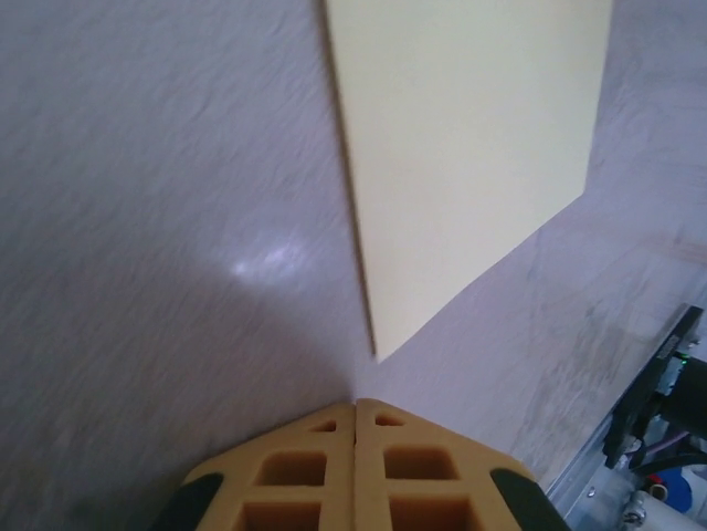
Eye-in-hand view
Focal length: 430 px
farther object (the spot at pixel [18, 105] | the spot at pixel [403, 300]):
The spot at pixel [403, 300].
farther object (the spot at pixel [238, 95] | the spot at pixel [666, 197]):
The spot at pixel [666, 197].
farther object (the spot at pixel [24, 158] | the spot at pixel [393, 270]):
The spot at pixel [393, 270].
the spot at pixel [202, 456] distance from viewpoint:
7 cm.
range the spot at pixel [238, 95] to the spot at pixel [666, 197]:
24 cm.
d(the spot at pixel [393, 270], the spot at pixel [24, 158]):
6 cm.
